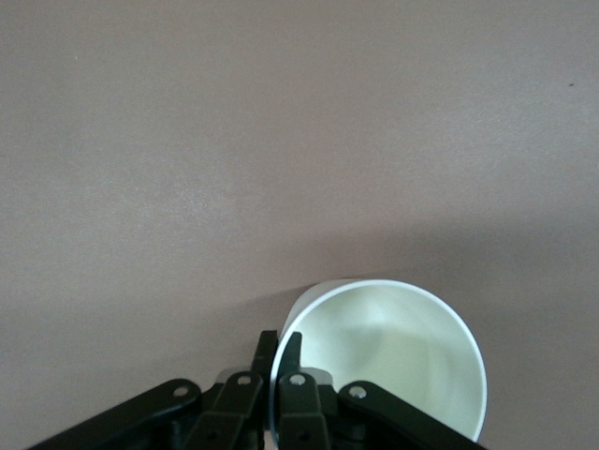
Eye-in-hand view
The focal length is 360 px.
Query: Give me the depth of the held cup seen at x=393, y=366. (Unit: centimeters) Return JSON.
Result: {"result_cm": 19.1}
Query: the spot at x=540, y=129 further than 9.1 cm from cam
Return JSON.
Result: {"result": true}
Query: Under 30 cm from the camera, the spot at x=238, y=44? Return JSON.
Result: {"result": true}
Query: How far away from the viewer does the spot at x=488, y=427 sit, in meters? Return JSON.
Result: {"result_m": 0.208}
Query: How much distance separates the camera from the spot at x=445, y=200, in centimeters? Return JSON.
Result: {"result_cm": 20.7}
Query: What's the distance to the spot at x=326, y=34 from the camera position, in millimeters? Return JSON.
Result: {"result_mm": 206}
